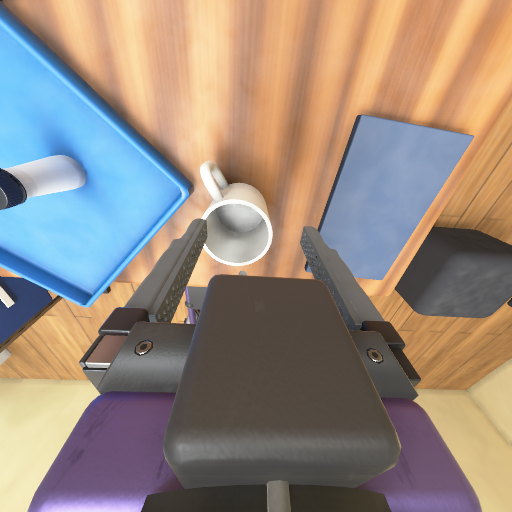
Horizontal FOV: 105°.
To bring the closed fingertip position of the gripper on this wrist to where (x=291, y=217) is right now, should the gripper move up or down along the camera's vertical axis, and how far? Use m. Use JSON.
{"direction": "up", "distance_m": 0.037}

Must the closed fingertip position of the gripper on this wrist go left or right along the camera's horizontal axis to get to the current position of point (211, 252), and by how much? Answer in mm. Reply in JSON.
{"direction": "left", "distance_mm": 50}

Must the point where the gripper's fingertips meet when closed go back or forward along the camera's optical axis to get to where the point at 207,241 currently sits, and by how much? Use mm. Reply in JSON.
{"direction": "forward", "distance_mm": 58}

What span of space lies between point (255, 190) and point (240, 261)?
9.5cm

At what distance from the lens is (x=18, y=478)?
1.45 meters

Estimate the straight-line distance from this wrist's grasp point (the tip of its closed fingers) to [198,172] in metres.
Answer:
0.15

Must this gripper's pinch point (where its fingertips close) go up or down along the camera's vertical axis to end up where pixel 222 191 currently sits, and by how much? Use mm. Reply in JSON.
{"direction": "up", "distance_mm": 58}

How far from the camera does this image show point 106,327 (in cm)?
6.7

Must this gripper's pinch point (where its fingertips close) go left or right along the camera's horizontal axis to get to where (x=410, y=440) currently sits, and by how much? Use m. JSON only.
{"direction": "right", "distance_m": 0.034}

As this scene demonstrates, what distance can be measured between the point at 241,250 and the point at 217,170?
0.328 feet

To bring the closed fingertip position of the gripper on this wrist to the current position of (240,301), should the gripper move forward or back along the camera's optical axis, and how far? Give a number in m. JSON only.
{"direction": "back", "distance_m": 0.124}

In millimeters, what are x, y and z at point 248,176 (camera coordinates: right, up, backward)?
(-10, 106, -260)

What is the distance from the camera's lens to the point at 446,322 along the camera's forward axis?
1586 millimetres

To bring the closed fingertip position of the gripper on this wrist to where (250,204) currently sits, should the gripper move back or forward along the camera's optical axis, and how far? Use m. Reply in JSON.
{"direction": "forward", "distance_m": 0.026}

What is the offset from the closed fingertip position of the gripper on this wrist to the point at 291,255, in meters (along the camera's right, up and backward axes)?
(0.061, -0.020, -0.161)

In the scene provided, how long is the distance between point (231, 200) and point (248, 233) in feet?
0.34

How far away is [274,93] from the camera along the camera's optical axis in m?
0.21

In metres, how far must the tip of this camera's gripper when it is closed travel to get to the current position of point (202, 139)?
0.15

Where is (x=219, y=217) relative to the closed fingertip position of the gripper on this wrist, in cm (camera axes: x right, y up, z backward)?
(-5.2, 3.5, -11.7)

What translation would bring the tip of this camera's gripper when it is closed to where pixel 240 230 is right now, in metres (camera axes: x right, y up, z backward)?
(-0.023, 0.018, -0.128)
